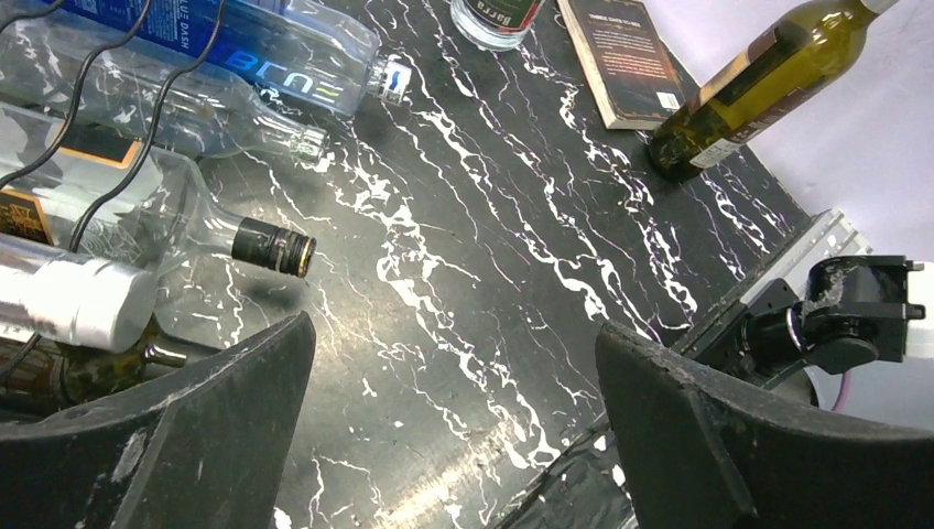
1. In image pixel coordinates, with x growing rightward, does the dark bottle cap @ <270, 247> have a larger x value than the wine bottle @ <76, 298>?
yes
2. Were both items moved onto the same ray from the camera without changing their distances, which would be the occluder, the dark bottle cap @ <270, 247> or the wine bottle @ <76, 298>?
the wine bottle
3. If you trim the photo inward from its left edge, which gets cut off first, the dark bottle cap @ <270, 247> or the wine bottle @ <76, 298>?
the wine bottle
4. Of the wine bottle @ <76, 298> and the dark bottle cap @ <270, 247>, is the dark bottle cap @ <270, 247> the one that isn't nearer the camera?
yes
